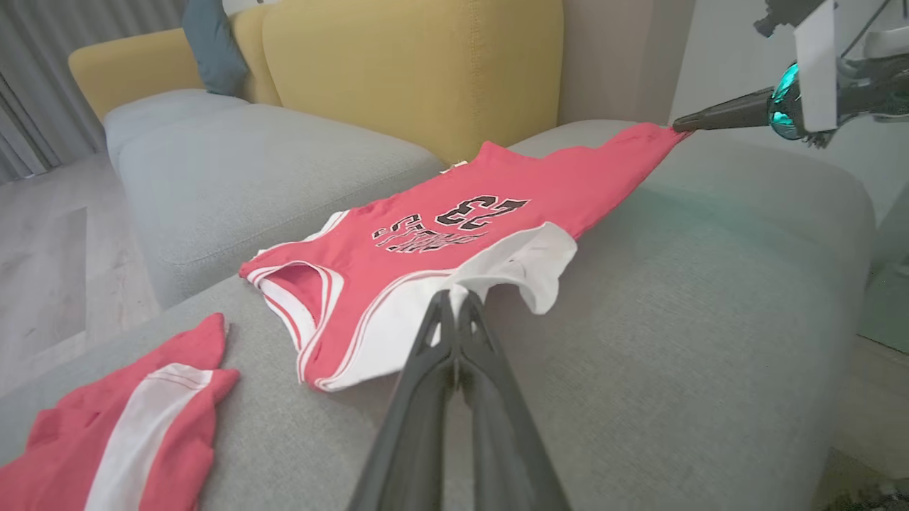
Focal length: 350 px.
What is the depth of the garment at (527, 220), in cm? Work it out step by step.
Real span ≈ 37.3 cm
Edges: (291, 332), (663, 157)
Apparent span = √((663 - 291)² + (332 - 157)²) = 411 px
Distance from the camera = focal length · real span / apparent span = 350 · 37.3 / 411 = 31.8 cm
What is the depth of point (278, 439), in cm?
21.8
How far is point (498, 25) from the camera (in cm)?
62.2
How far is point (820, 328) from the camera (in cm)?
27.3
